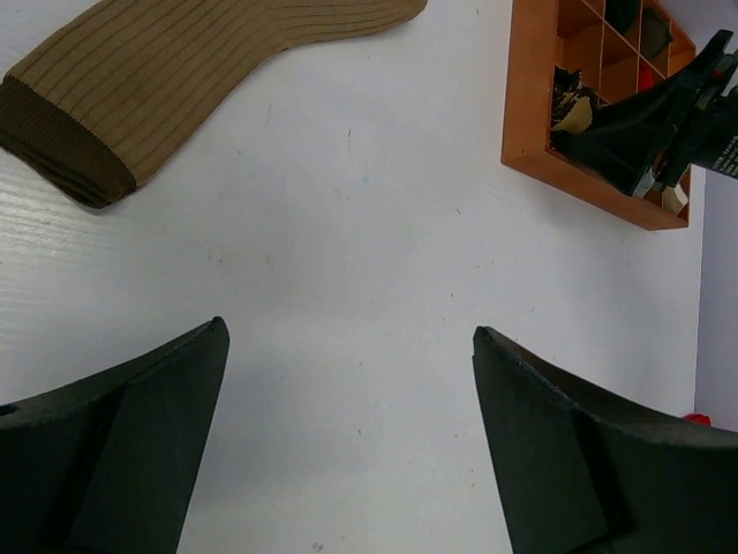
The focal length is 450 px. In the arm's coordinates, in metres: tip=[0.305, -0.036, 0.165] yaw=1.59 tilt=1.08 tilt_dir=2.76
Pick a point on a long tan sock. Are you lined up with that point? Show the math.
Long tan sock: pixel (98, 106)
Spot straight below the gripper: (205, 321)
Error right in the picture ≈ -0.065 m
Error up in the picture ≈ 0.111 m
Picture right, in the arm's axes = (cos(yaw), sin(yaw)) = (cos(1.59), sin(1.59)) = (-0.019, 1.000)
Picture up, in the arm's axes = (-sin(yaw), cos(yaw)) = (-1.000, -0.019)
Move = error right · picture right + error up · picture up = -0.065 · (-0.019, 1.000) + 0.111 · (-1.000, -0.019) = (-0.110, -0.067) m
Target = tip + move = (0.305, -0.036) + (-0.110, -0.067) = (0.195, -0.103) m
Distance to move = √((-0.110)² + (-0.067)²) = 0.129 m
Lined up (within 0.02 m)? 0.129 ≥ 0.02, so no
